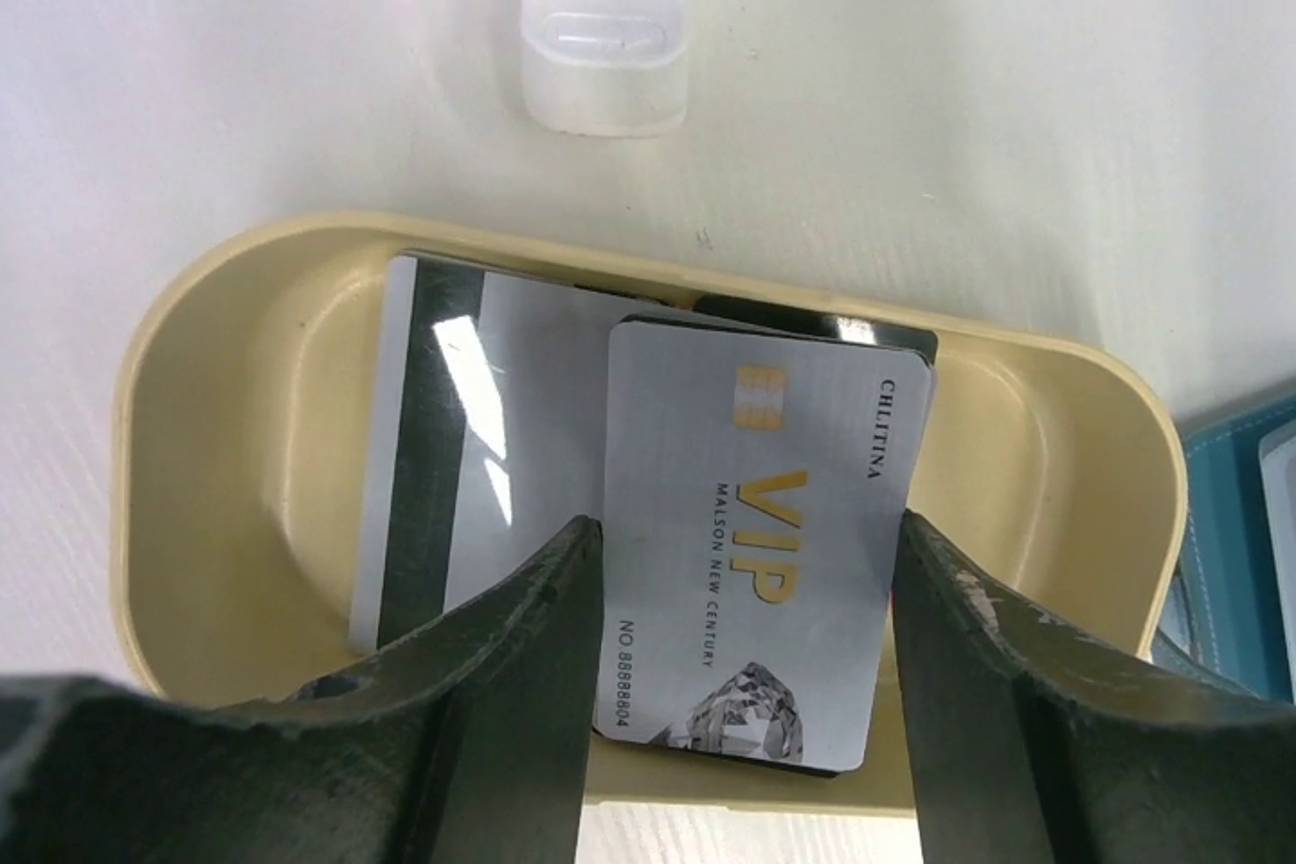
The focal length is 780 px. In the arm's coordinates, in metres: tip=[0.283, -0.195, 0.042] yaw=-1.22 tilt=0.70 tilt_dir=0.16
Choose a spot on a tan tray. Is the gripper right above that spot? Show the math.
Tan tray: at (1048, 485)
Where the gripper would land: (751, 532)
Gap right in the image ≈ 0.080 m
Gap up in the image ≈ -0.003 m
Image right, in the arm's axes = (cos(yaw), sin(yaw)) = (cos(-1.22), sin(-1.22)) = (0.344, -0.939)
Image up, in the arm's axes = (-sin(yaw), cos(yaw)) = (0.939, 0.344)
Move = gap right × image right + gap up × image up = 0.080 × (0.344, -0.939) + (-0.003) × (0.939, 0.344) = (0.025, -0.076) m
New position = tip + move = (0.283, -0.195) + (0.025, -0.076) = (0.308, -0.271) m
Length of the move = √(0.025² + (-0.076)²) = 0.080 m
Lined up (within 0.02 m)? 0.080 ≥ 0.02, so no
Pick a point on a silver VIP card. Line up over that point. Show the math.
Silver VIP card: at (762, 422)
Where the gripper would land: (751, 532)
Gap right in the image ≈ 0.001 m
Gap up in the image ≈ 0.024 m
Image right, in the arm's axes = (cos(yaw), sin(yaw)) = (cos(-1.22), sin(-1.22)) = (0.344, -0.939)
Image up, in the arm's axes = (-sin(yaw), cos(yaw)) = (0.939, 0.344)
Move = gap right × image right + gap up × image up = 0.001 × (0.344, -0.939) + 0.024 × (0.939, 0.344) = (0.023, 0.007) m
New position = tip + move = (0.283, -0.195) + (0.023, 0.007) = (0.306, -0.188) m
Length of the move = √(0.023² + 0.007²) = 0.024 m
Lined up to begin with (within 0.02 m)? 0.024 ≥ 0.02, so no
